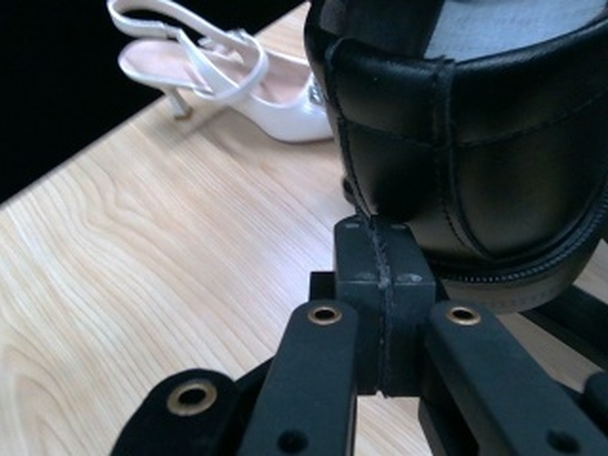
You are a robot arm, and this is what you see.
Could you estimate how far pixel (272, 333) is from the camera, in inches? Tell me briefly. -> In camera coordinates, pixel (272, 333) has a depth of 10.3 inches.
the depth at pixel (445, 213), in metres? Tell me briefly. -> Seen from the camera, pixel (445, 213) lies at a depth of 0.089 metres.
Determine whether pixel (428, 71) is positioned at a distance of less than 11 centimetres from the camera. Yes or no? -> yes
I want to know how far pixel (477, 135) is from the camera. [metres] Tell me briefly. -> From the viewpoint of this photo, pixel (477, 135) is 0.072 metres away.
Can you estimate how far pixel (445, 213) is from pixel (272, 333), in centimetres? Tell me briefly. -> Measured in 3D, the distance from pixel (272, 333) to pixel (445, 213) is 19.2 centimetres.
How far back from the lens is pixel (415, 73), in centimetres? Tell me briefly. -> Pixel (415, 73) lies at roughly 6.8 centimetres from the camera.
